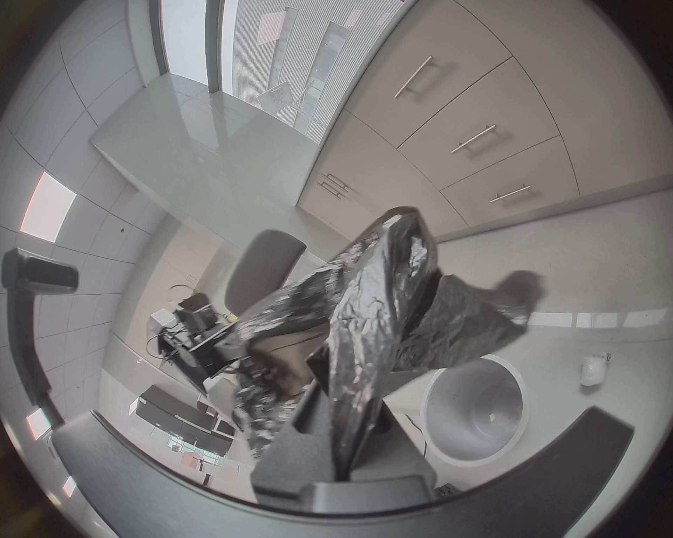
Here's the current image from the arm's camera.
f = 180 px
How far does the camera sit from the point at column 345, row 198, in centimeters? Digits only.
90.8
How far does the camera sit from the point at column 470, row 402, in centimeters? Digits only.
38.2
How far does the camera sit from the point at column 348, row 195, in centimeters? Digits only.
87.3
How far does the camera sit from the point at column 396, row 198, in centimeters? Digits only.
73.9
